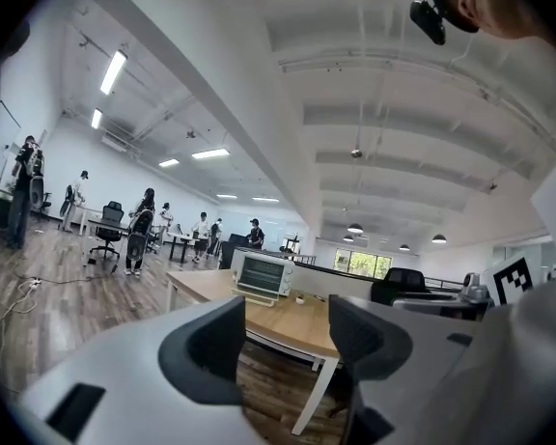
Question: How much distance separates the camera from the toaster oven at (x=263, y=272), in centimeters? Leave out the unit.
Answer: 108.3

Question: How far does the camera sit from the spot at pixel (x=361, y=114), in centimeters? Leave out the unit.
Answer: 157.0

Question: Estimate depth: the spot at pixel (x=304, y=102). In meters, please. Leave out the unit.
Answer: 2.121

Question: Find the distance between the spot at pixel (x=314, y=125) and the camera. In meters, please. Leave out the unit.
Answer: 2.579

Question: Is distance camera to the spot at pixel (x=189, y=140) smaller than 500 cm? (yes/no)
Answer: Yes.

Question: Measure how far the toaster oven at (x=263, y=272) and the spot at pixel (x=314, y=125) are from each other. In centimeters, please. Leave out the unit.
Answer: 290.7

